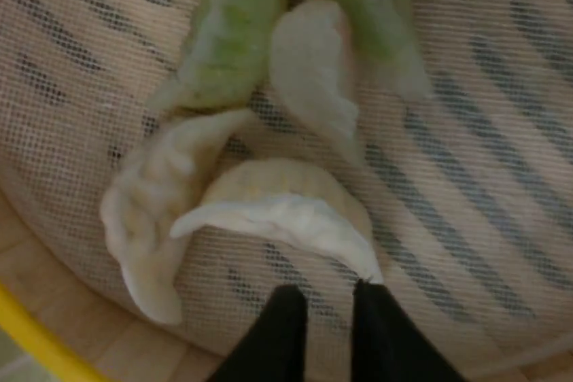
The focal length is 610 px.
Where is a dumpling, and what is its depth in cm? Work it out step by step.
Location: (158, 184)
Edges: (130, 292), (192, 118)
Apparent span = √((192 - 130)² + (292 - 118)²) = 185 px
Actual span ≈ 4.4 cm
Depth = focal length × actual span / apparent span = 610 × 4.4 / 185 = 14.5 cm
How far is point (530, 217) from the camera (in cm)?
16.5
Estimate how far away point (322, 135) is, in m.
0.157
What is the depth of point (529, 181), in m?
0.163
